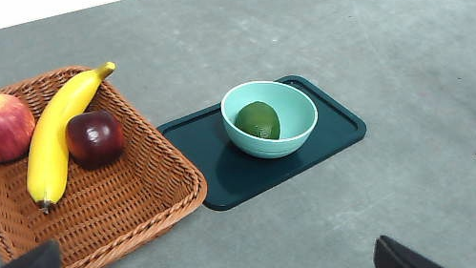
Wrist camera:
**Question:** Would you say the dark maroon fruit at <94, 136> is wider than 40 millimeters? Answer yes or no.
**Answer:** yes

**Question:** How wide does the dark green avocado at <258, 119> measure?
**Answer:** 54 millimeters

**Question:** Can you estimate how far the banana at <60, 136> is from the dark tray at <326, 133>?
**Answer:** 343 millimeters

**Question:** Of the two, the red apple at <1, 127> and the dark tray at <326, 133>, which one is farther back?
**Answer:** the dark tray

